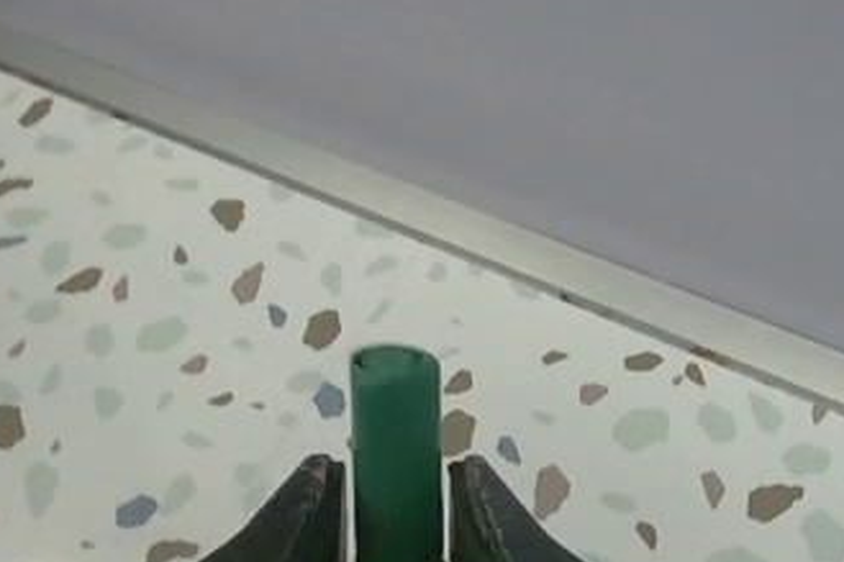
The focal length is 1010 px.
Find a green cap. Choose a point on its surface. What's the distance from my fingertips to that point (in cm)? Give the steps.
Where the fingertips would meet: pixel (393, 481), depth: about 14.9 cm
Green cap: pixel (393, 409), depth: about 13.0 cm
Ahead = object depth - fingertip depth = 13.0 - 14.9 = -1.9 cm
Right of the fingertips: about 0.0 cm
Down from the fingertips: about -1.2 cm
Distance = sqrt(ahead^2 + right^2 + down^2) = sqrt((-1.9)^2 + 0.0^2 + (-1.2)^2) = 2.2 cm
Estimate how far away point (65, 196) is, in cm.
45.7
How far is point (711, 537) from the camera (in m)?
0.34
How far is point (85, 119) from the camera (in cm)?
48.3
